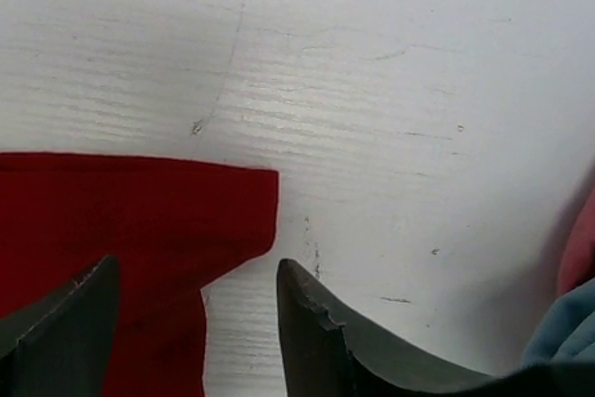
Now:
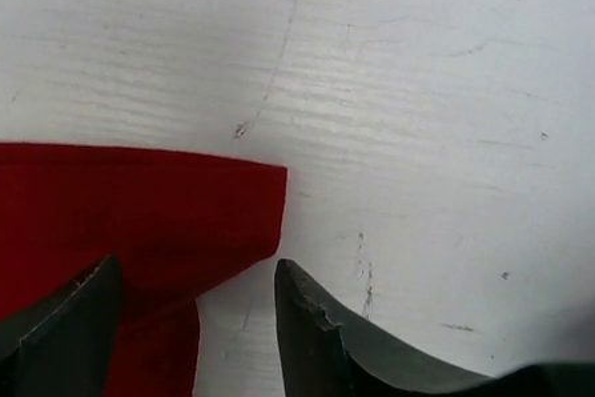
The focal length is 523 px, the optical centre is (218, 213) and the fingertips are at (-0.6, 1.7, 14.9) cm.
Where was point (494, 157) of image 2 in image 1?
[419, 147]
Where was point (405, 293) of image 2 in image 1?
[348, 270]
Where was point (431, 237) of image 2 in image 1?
[369, 219]
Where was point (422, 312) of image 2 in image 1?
[364, 287]
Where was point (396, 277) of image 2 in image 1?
[339, 256]
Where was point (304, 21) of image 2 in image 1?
[249, 31]
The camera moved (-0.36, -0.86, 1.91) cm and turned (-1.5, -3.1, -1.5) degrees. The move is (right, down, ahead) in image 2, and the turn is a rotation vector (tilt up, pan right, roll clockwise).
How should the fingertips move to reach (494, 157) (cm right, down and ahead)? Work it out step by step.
Same point in image 1: (419, 147)
Lens distortion: small
Corrected for the turn = (419, 147) rotated by (1.5, 3.1, 1.5) degrees = (455, 137)
Shift in x = 455 - 494 = -39 px
Pixels from centre = 455 - 218 = 237 px
Depth = (focal length × move right - pixels from centre × move ahead) / shift = (523 × (-0.36) - 237 × 1.91) / (-39) = (-188.28 - 452.67) / (-39) = -640.95 / (-39) = 16.4 cm
Right of the camera = (x - centre x) × depth / focal length = (494 - 218) × 16.4 / 523 = 8.7 cm
Down from the camera = (y - centre y) × depth / focal length = (157 - 213) × 16.4 / 523 = -1.8 cm
From the fingertips = (right, down, depth) - fingertips = (8.7, -1.8, 16.4) - (-0.6, 1.7, 14.9) = (9.3, -3.5, 1.5) cm
If I closed now, would that point be between the fingertips? no
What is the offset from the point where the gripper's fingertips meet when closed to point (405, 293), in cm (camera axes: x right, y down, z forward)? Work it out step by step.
Same point in image 1: (348, 270)
Lens distortion: small
Corrected for the turn = (348, 270) rotated by (1.5, 3.1, 1.5) degrees = (377, 261)
Shift in y = 261 - 293 = -32 px
Pixels from centre = 261 - 213 = 48 px
Depth = (focal length × move down - pixels from centre × move ahead) / shift = (523 × (-0.86) - 48 × 1.91) / (-32) = (-449.78 - 91.68) / (-32) = -541.46 / (-32) = 16.9 cm
Right of the camera = (x - centre x) × depth / focal length = (405 - 218) × 16.9 / 523 = 6.0 cm
Down from the camera = (y - centre y) × depth / focal length = (293 - 213) × 16.9 / 523 = 2.6 cm
From the fingertips = (right, down, depth) - fingertips = (6.0, 2.6, 16.9) - (-0.6, 1.7, 14.9) = (6.6, 0.9, 2.0) cm
If I closed now, would that point be between the fingertips? no
